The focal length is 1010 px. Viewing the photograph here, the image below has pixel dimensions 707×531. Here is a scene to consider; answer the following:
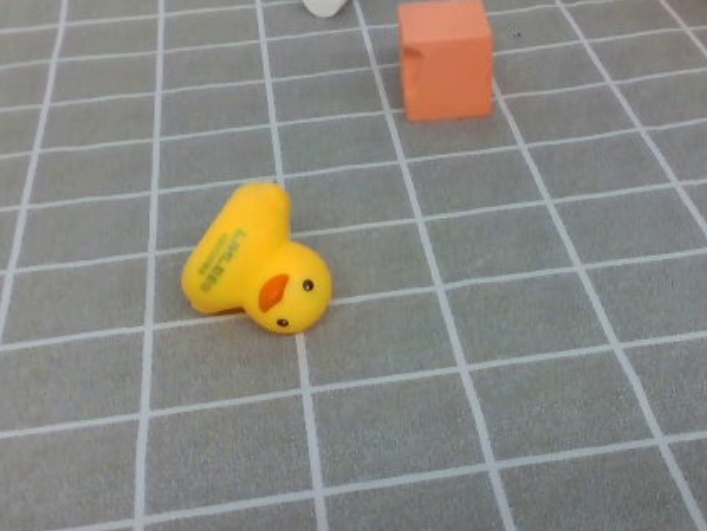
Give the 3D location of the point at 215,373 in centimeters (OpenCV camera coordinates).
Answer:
(-4.4, 3.5, 32.4)

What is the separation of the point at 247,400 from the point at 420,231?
0.10 meters

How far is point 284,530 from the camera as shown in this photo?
27.4 cm

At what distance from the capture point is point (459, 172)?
0.40m

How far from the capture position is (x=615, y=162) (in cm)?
39.9

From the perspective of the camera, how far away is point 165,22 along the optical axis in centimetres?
52.9

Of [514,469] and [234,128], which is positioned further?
[234,128]

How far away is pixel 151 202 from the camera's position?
403 millimetres

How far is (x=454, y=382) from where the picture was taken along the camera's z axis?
31.2 cm

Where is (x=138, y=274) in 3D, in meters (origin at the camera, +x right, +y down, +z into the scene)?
(-0.077, 0.003, 0.367)

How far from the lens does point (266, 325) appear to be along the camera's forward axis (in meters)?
0.33

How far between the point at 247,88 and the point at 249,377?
188 millimetres

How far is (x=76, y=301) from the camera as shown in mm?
358

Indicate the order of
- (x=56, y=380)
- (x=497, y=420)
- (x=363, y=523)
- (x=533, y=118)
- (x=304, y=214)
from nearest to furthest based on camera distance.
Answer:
(x=363, y=523) → (x=497, y=420) → (x=56, y=380) → (x=304, y=214) → (x=533, y=118)

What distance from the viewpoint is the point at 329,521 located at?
0.900 ft

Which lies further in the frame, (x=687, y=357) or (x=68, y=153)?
(x=68, y=153)

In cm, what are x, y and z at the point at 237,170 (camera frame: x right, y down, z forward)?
(-4.7, -3.8, 41.6)

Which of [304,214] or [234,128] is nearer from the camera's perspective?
[304,214]

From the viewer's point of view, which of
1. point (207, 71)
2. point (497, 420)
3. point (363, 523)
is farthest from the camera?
point (207, 71)

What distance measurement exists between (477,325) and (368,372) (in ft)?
0.13

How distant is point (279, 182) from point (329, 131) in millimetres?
41

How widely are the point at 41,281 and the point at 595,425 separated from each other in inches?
7.94
